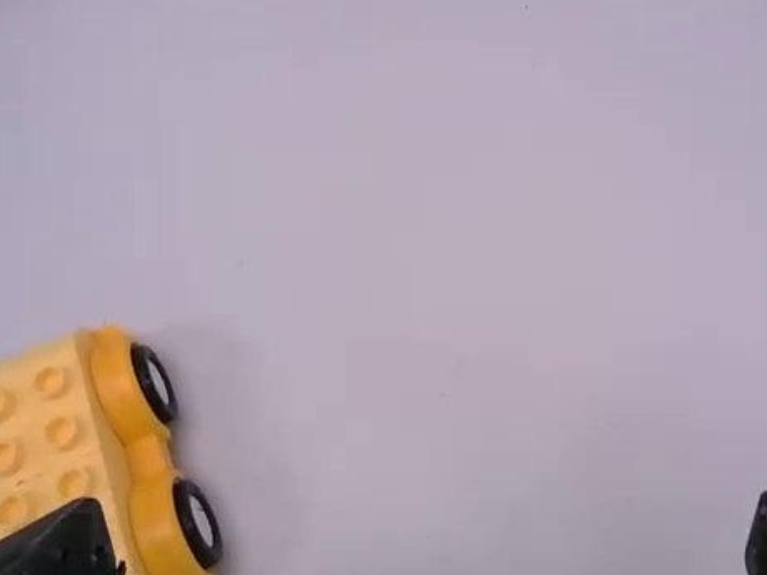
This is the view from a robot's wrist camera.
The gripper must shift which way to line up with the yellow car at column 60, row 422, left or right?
left
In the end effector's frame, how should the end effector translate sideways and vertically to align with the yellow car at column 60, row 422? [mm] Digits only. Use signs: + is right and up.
(-104, -39)
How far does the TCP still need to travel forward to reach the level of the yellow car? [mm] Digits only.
77
